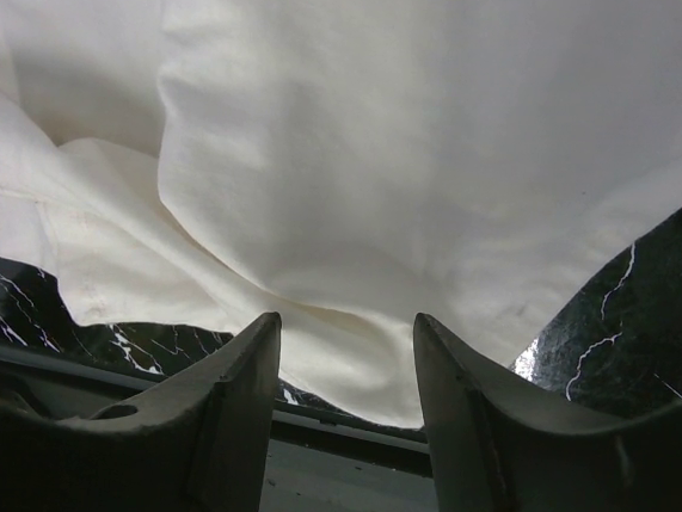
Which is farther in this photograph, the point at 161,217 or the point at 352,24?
the point at 161,217

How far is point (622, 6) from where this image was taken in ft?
0.36

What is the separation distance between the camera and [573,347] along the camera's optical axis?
0.17 metres

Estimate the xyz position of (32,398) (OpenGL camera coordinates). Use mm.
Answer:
(-270, -125, -409)

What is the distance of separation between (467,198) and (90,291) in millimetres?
166

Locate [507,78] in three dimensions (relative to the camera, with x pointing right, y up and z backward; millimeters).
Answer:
(46, 49, -127)

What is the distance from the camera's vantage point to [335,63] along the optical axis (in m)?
0.14

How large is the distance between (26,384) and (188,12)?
38.7 centimetres

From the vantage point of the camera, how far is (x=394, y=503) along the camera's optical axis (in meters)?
0.30

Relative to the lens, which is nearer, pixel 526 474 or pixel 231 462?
pixel 526 474

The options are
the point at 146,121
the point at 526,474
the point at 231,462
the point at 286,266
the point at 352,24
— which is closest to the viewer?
the point at 526,474

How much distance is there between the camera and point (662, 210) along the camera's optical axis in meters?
0.13

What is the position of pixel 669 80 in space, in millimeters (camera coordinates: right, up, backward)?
(82, 44, -115)

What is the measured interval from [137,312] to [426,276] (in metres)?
0.13

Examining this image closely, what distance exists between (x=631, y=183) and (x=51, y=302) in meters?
0.32

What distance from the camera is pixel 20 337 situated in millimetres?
347

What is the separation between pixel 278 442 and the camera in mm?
301

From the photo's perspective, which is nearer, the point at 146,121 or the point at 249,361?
the point at 249,361

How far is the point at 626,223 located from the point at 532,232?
0.087ft

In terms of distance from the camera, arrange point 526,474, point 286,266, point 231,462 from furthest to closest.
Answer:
1. point 286,266
2. point 231,462
3. point 526,474

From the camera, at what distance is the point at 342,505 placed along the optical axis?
0.32 metres

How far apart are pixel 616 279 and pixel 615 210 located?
31 mm

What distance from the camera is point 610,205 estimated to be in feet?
0.44
